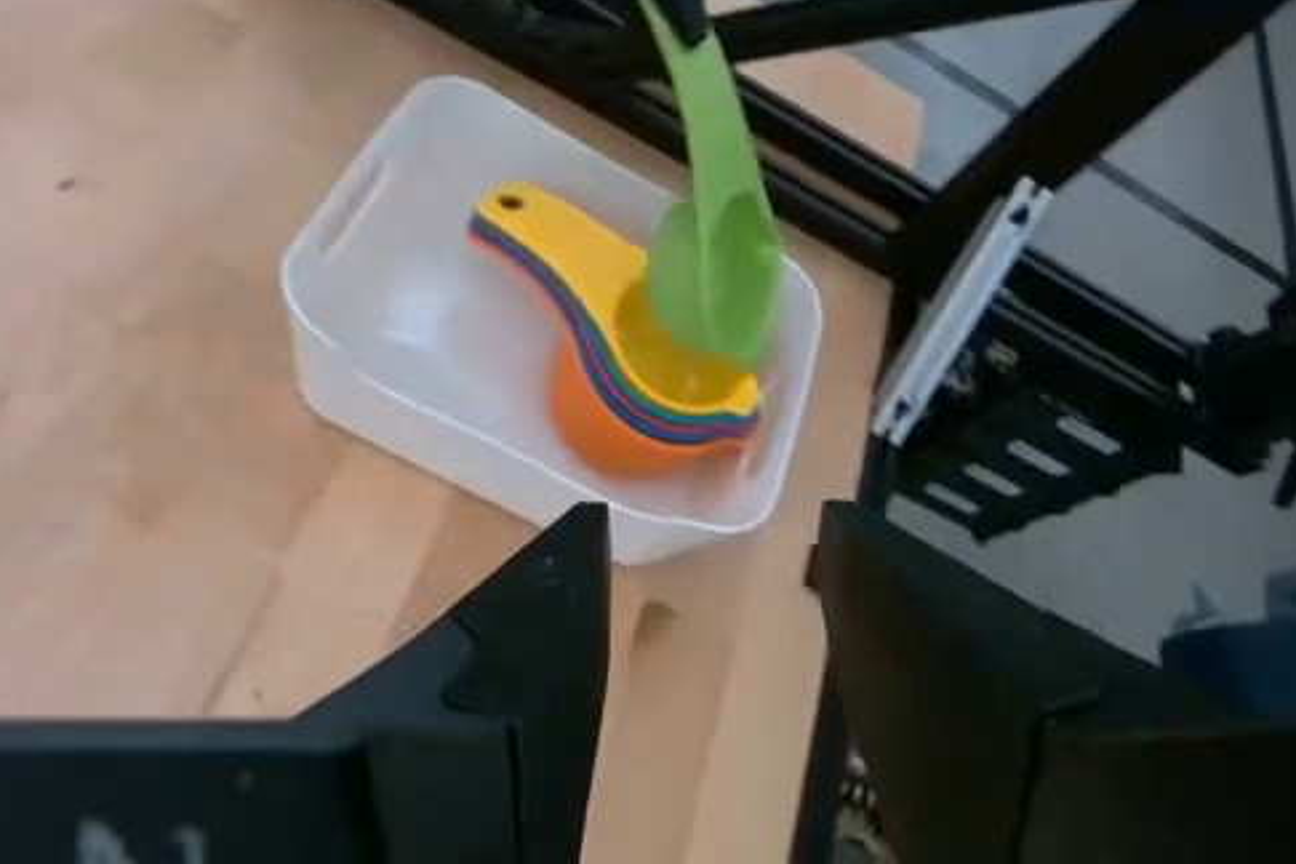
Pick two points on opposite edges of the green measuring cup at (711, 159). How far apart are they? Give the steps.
Physical span ~ 11.3 cm
Edge pixels: (707, 36), (719, 356)
Apparent span = sqrt((719 - 707)**2 + (356 - 36)**2) = 320 px
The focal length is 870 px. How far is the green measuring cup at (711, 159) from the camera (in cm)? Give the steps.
Depth = focal length * physical span / apparent span = 870 * 11.3 / 320 = 30.7 cm
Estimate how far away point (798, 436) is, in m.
0.447
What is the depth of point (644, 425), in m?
0.339
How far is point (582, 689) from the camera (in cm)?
8.0
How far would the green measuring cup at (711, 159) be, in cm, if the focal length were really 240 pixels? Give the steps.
Depth = focal length * physical span / apparent span = 240 * 11.3 / 320 = 8.5 cm
